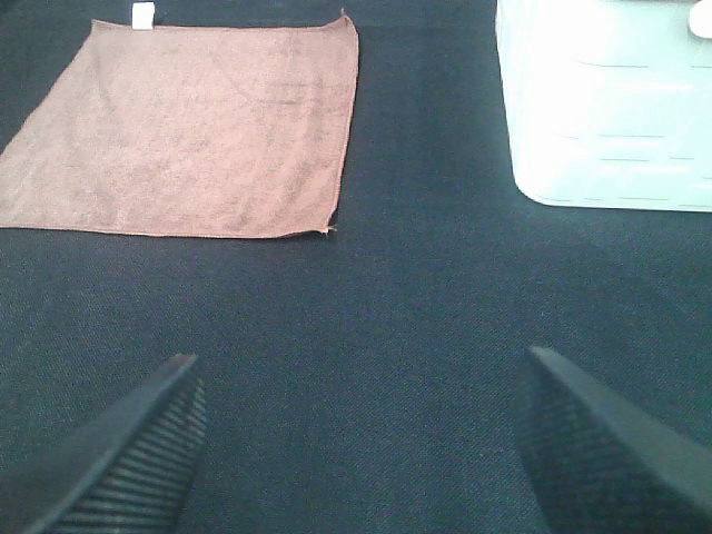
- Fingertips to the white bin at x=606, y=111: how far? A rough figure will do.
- 35 cm away.
